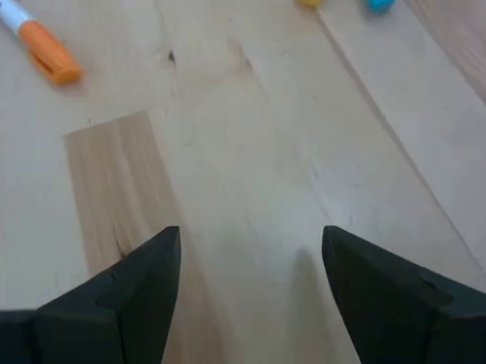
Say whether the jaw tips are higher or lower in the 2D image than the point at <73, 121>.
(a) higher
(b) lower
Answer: b
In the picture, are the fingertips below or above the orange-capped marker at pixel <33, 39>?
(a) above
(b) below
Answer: b
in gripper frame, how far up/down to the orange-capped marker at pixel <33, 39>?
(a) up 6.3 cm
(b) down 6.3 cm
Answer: a
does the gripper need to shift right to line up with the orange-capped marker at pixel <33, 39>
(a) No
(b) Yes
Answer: a
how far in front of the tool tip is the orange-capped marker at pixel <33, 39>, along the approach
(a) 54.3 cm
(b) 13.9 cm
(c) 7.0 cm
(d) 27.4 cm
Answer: c
